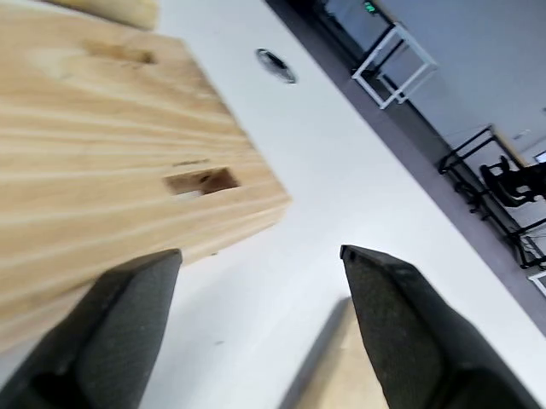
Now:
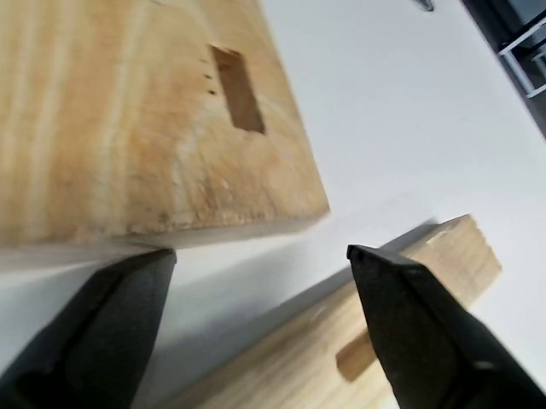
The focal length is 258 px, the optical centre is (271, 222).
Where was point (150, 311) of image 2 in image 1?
on the gripper
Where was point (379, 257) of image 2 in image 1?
on the gripper
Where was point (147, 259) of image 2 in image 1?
on the gripper
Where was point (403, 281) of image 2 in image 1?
on the gripper
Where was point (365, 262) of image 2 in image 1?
on the gripper
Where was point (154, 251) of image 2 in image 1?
on the gripper
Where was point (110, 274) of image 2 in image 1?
on the gripper
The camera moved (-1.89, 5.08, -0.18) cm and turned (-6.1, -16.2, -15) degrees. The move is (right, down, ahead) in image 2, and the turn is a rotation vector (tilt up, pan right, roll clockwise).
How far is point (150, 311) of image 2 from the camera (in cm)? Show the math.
Same point in image 1: it moves with the camera, so can't triangulate
Estimated depth: about 7.7 cm
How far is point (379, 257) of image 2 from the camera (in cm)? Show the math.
Same point in image 1: it moves with the camera, so can't triangulate
Estimated depth: about 8.0 cm
